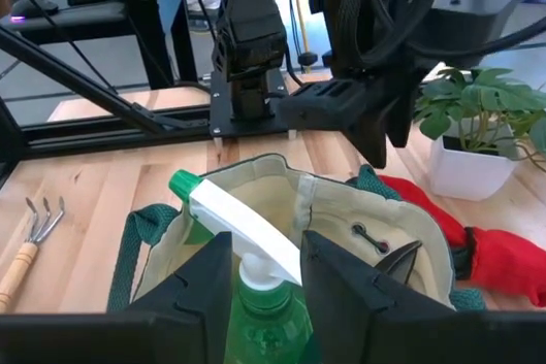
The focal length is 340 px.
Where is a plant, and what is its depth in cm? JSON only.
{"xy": [488, 98], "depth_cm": 28.4}
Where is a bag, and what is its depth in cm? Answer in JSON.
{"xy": [302, 201], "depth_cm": 21.8}
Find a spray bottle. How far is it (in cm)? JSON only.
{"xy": [273, 274], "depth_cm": 16.3}
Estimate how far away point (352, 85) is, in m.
0.214
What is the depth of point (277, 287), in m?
0.167
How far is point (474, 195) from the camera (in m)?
0.356
